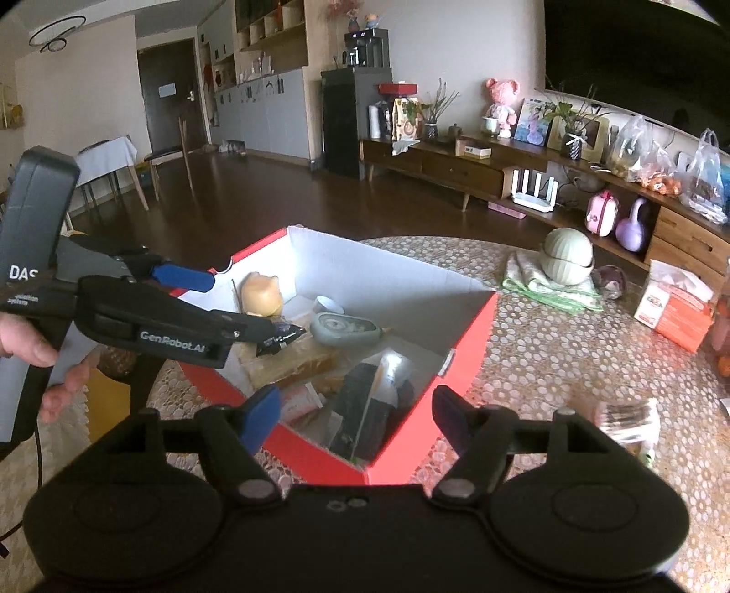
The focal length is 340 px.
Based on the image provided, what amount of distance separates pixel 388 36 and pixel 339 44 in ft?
1.61

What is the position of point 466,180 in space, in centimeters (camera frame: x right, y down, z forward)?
(62.1, -75.2, 178.5)

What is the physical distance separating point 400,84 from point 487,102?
0.65 meters

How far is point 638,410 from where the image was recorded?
24.8 centimetres

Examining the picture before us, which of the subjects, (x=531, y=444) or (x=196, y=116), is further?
(x=196, y=116)

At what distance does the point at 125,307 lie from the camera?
137 millimetres

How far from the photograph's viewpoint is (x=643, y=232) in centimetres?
110.5

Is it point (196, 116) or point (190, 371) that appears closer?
point (190, 371)

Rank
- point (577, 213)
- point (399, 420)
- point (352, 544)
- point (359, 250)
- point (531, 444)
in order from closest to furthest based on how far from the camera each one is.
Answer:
1. point (352, 544)
2. point (531, 444)
3. point (399, 420)
4. point (359, 250)
5. point (577, 213)

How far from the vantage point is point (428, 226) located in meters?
1.83

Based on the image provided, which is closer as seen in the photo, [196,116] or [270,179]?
[270,179]

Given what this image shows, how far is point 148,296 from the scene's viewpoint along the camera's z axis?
0.15m

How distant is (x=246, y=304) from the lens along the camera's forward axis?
1.230ft

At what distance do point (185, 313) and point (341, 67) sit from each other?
9.651ft

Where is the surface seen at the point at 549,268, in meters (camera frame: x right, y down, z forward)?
(0.289, -0.065, 0.455)

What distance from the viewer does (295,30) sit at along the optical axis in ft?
7.46

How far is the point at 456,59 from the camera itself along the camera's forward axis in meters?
1.69

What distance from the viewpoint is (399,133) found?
206.5cm

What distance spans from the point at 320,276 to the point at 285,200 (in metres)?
2.09

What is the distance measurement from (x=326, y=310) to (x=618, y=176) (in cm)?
153.2

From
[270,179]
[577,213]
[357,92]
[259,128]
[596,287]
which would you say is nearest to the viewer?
[596,287]

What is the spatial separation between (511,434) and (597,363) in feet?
1.22

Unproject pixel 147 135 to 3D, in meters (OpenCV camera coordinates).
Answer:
(-2.595, -2.161, 3.166)
